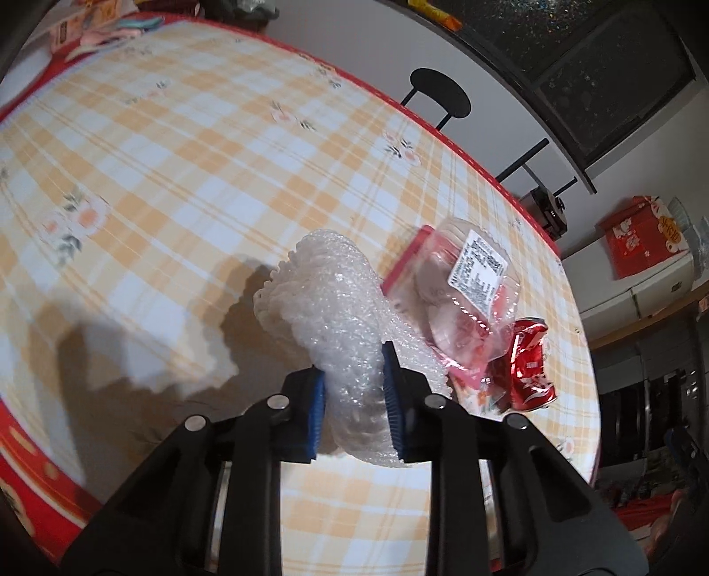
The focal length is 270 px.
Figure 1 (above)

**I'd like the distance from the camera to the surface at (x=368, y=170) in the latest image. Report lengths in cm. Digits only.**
28.5

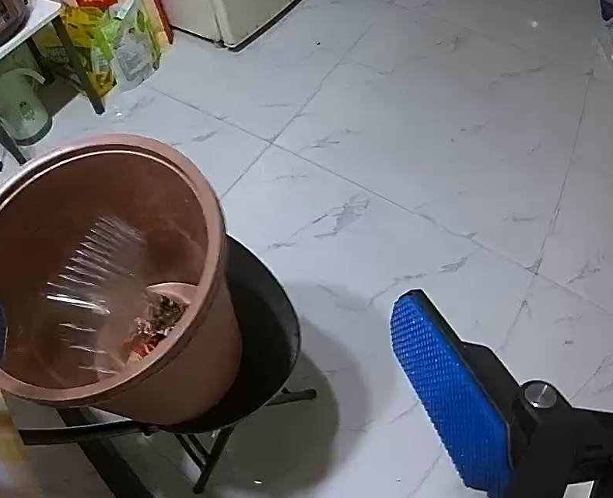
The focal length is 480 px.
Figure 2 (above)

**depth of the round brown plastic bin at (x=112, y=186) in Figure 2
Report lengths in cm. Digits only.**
44.6

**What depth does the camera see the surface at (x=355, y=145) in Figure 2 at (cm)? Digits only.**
128.7

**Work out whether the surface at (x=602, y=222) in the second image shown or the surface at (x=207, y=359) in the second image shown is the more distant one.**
surface at (x=602, y=222) in the second image shown

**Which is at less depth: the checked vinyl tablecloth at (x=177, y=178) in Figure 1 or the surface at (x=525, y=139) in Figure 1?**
checked vinyl tablecloth at (x=177, y=178) in Figure 1

